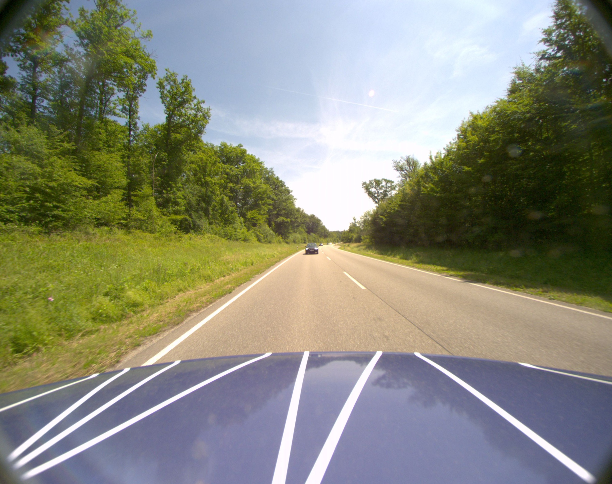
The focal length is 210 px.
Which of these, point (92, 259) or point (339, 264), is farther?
point (339, 264)

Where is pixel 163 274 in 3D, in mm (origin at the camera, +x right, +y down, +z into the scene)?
(-6015, 1253, 9013)

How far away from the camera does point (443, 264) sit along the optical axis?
46.0 feet

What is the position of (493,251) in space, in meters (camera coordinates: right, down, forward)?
(12.88, 0.51, 14.88)

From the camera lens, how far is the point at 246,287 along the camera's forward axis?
8290 mm

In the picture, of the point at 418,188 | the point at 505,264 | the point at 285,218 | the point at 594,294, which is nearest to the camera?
the point at 594,294

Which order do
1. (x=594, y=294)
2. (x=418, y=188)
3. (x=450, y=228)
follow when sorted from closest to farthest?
(x=594, y=294) < (x=450, y=228) < (x=418, y=188)

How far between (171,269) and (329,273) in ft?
25.5

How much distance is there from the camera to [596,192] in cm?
945

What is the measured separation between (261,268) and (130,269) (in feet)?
22.9

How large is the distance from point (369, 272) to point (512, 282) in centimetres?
561

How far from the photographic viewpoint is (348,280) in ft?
29.9

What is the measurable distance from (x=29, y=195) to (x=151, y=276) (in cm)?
596

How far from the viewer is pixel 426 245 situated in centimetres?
2510

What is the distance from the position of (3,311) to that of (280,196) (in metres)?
66.6

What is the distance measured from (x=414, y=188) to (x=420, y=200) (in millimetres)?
2426

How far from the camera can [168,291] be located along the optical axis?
7265 mm

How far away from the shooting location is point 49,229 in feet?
29.0

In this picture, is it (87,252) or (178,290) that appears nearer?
(178,290)

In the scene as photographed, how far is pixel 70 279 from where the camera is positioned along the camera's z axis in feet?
21.0

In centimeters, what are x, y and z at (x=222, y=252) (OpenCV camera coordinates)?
(-761, 70, 1927)

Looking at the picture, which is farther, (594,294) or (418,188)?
(418,188)

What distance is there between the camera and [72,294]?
5.80m
